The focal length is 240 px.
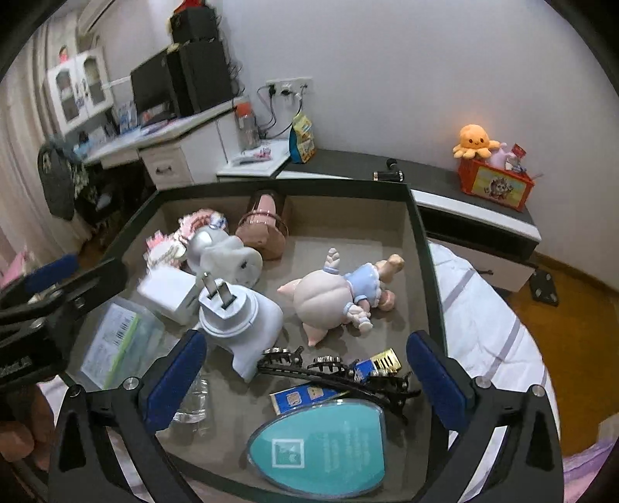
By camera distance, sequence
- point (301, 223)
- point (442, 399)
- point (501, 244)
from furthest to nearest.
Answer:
point (501, 244), point (301, 223), point (442, 399)

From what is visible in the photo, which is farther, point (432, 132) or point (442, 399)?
point (432, 132)

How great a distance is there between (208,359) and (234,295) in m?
0.070

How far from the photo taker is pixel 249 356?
0.437ft

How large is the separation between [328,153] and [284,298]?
1077 millimetres

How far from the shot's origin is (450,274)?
18.9cm

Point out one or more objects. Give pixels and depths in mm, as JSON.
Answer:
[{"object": "box", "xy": [419, 248], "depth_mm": 156}]

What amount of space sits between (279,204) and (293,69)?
3.552ft

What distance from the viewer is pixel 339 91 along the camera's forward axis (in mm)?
877

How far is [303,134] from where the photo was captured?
96.5cm

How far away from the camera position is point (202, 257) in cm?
16.1

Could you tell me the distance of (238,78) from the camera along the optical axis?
0.944 metres

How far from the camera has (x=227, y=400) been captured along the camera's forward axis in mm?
138

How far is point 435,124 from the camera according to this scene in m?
0.819

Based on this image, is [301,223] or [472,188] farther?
[472,188]

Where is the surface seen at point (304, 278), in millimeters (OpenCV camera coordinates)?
(0, 9, 156)

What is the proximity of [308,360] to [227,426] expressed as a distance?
0.240 feet

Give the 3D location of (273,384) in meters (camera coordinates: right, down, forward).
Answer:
(-0.021, 0.079, 0.145)
